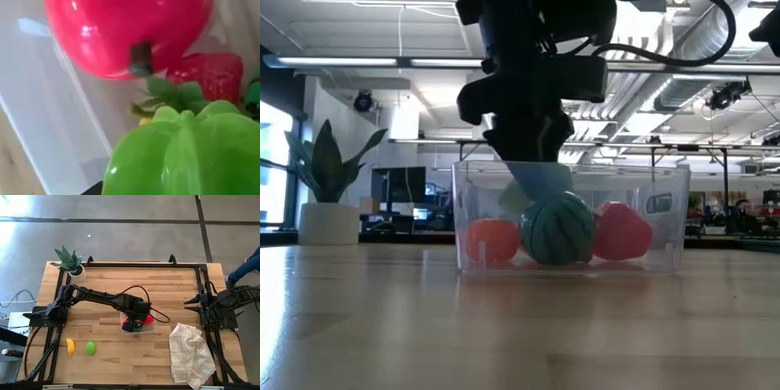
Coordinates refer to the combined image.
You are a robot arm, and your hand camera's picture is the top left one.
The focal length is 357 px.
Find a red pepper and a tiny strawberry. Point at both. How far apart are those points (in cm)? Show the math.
Red pepper: at (126, 2), depth ≈ 11.6 cm
Tiny strawberry: at (207, 76), depth ≈ 13.4 cm
Difference across the image ≈ 3.5 cm
Depth difference = 13.4 - 11.6 = 1.8 cm
Distance = √(difference across the image² + depth difference²) = √(3.5² + 1.8²) = 3.9 cm
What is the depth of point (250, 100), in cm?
12.9
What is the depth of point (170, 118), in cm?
9.4
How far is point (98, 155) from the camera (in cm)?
17.8
